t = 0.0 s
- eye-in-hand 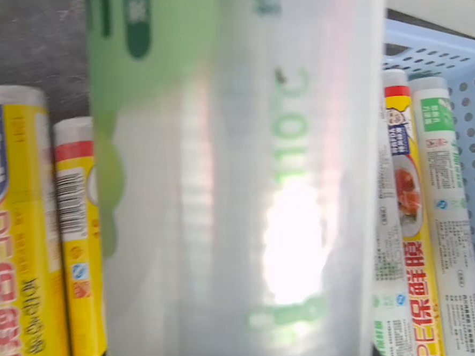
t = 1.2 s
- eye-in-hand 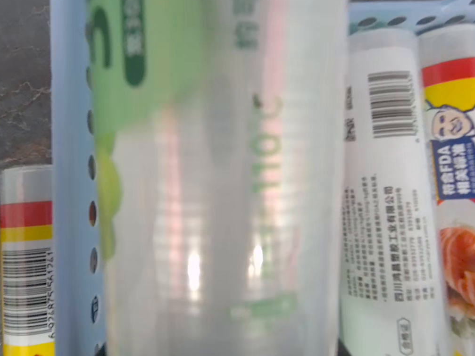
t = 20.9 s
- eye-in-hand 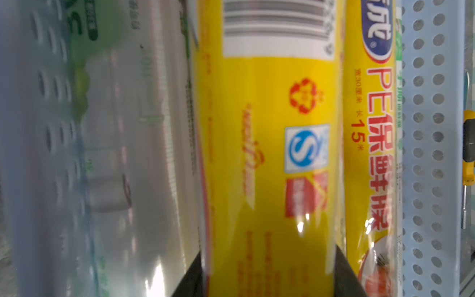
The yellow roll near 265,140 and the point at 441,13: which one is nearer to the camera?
yellow roll near 265,140

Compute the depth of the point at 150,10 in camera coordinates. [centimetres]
10.1

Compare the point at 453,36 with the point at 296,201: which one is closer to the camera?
point at 296,201

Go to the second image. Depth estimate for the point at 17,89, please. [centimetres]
16.8

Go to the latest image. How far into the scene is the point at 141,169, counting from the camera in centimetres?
11.2

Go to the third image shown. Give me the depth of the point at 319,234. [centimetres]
6.0

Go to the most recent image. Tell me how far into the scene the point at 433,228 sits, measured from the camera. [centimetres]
20.2

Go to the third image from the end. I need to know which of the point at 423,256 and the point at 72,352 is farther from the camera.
point at 423,256

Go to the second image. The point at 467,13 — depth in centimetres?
14.6

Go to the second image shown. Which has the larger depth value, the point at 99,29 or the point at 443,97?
point at 443,97

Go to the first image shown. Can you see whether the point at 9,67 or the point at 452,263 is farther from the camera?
point at 452,263

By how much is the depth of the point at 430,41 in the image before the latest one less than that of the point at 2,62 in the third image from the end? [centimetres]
8.3

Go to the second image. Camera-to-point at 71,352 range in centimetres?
8.8

